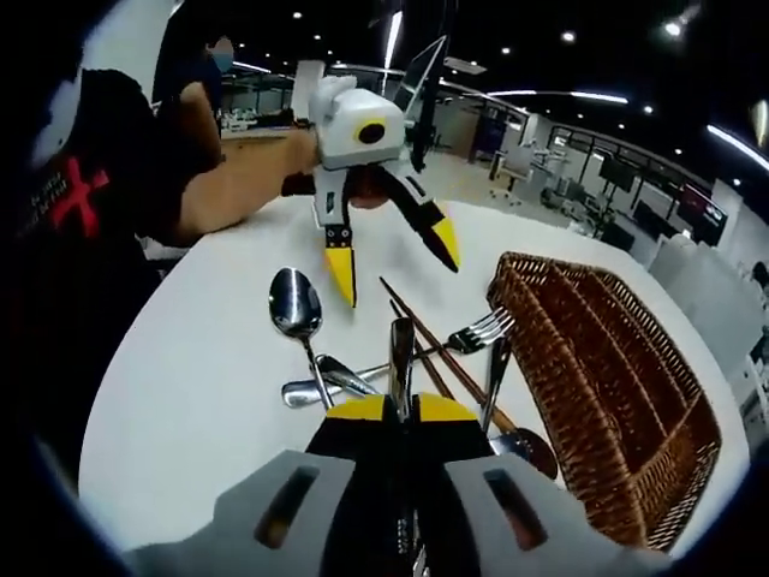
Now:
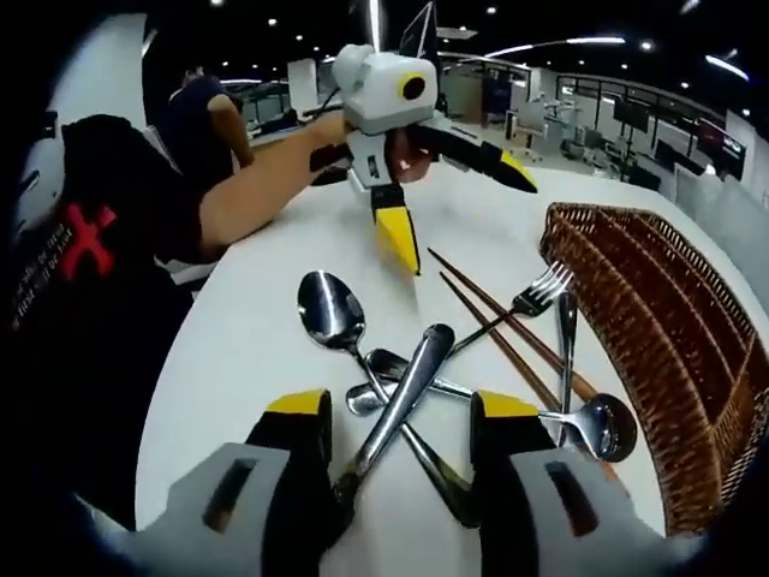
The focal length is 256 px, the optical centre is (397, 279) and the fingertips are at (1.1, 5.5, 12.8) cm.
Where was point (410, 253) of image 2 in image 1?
[348, 289]
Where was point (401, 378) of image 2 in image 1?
[342, 384]
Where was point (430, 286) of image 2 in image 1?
[374, 312]
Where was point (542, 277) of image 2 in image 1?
[481, 321]
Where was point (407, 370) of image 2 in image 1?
[348, 380]
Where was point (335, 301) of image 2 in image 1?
[300, 294]
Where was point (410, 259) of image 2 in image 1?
[348, 294]
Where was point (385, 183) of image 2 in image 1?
[337, 222]
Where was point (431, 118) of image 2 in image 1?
[396, 159]
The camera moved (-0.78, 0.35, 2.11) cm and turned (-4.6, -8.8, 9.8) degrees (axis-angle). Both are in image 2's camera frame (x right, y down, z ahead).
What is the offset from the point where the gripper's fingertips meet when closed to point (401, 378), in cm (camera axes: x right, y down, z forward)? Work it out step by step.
In image 1: (342, 384)
Lens distortion: too large to triangulate
Depth by eye ≈ 13.9 cm
Right of the camera ≈ 0.3 cm
Down from the camera ≈ 5.6 cm
Offset = (right, down, depth) − fingertips = (0.3, 5.6, 13.9) − (1.1, 5.5, 12.8) = (-0.8, 0.1, 1.1) cm
Would the fingertips close on that exact spot? maybe
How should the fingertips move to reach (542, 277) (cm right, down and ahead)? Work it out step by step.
In image 1: (481, 321)
Lens distortion: too large to triangulate
Depth by eye ≈ 20.4 cm
Right of the camera ≈ 13.1 cm
Down from the camera ≈ -0.3 cm
Offset = (right, down, depth) − fingertips = (13.1, -0.3, 20.4) − (1.1, 5.5, 12.8) = (12.0, -5.8, 7.6) cm
Would the fingertips close on that exact spot? no
